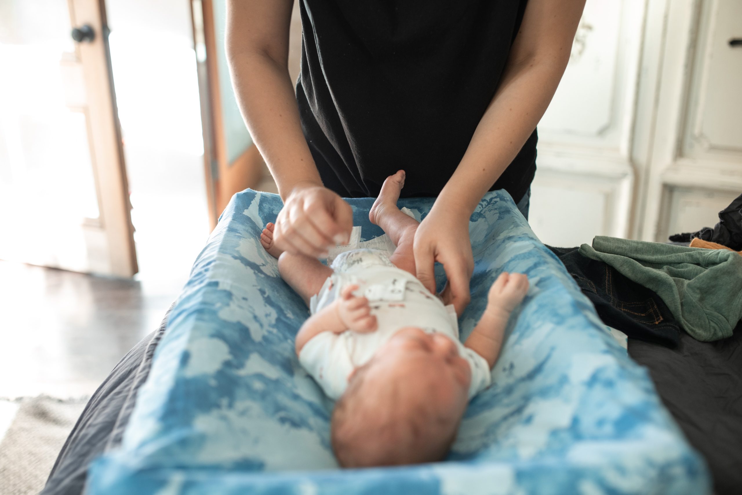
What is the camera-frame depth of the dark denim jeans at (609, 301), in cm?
97.3
